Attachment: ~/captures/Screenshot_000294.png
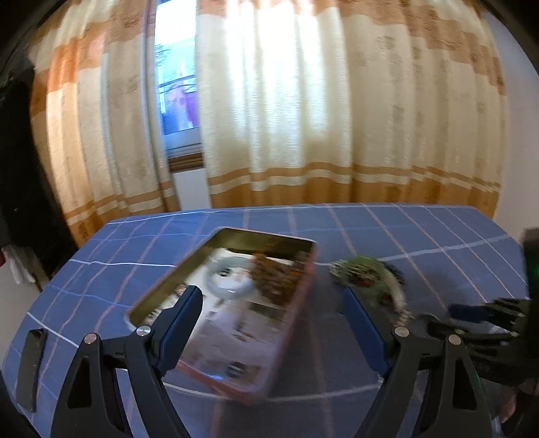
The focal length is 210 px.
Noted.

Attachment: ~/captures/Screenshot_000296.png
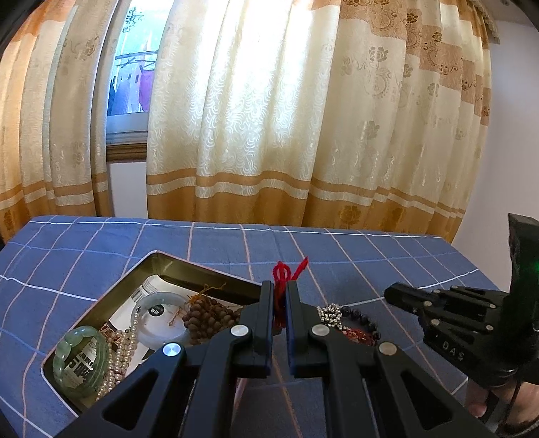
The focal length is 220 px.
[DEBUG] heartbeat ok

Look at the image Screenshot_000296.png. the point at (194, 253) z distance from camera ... 31.6 cm
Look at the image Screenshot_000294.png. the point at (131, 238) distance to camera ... 38.3 cm
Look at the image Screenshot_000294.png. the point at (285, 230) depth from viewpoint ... 37.3 cm
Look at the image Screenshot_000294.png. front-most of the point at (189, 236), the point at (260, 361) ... the point at (260, 361)
